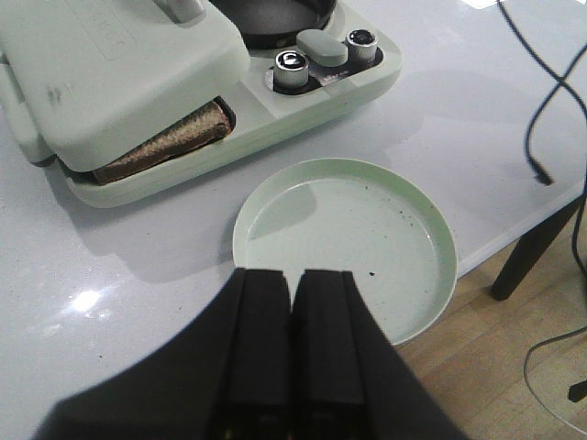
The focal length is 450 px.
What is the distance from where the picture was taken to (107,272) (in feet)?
1.194

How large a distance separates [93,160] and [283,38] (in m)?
0.228

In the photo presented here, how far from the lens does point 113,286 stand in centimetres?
35.6

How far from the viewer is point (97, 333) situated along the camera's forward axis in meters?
0.333

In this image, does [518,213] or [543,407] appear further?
[543,407]

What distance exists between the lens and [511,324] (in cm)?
119.3

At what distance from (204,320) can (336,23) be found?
46.4cm

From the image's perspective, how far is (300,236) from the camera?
38.7 centimetres

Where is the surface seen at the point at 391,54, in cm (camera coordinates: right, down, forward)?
(10.0, -15.0, 46.6)

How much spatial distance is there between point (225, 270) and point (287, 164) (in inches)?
5.13

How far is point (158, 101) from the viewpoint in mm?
325

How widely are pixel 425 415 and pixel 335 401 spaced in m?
0.014

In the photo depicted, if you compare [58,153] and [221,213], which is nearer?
[58,153]

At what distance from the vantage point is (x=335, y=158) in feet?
1.382

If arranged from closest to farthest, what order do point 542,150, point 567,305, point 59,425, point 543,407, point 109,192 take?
point 59,425, point 109,192, point 542,150, point 543,407, point 567,305

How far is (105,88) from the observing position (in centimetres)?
32.9

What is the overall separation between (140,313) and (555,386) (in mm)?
1123

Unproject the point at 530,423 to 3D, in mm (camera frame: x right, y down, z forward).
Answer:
(542, 515, 1039)

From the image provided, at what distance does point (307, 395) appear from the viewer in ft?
0.239

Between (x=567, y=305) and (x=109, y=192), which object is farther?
(x=567, y=305)

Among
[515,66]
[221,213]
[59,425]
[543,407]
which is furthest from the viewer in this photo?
[543,407]

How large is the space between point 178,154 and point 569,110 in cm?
43.4

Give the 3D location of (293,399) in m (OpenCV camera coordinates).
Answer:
(0.000, 0.033, 0.076)
